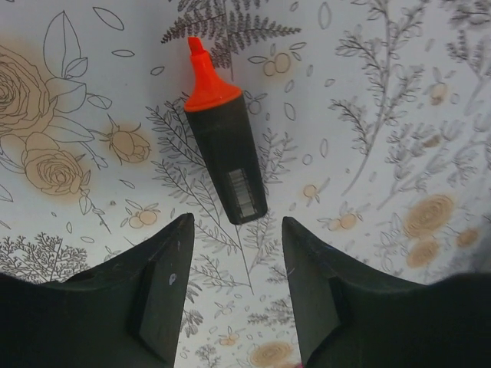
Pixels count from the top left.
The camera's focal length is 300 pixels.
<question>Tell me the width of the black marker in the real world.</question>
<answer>2.6 centimeters.</answer>
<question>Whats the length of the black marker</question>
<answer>9.9 centimeters.</answer>
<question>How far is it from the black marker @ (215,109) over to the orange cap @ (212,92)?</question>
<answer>0.7 centimeters.</answer>
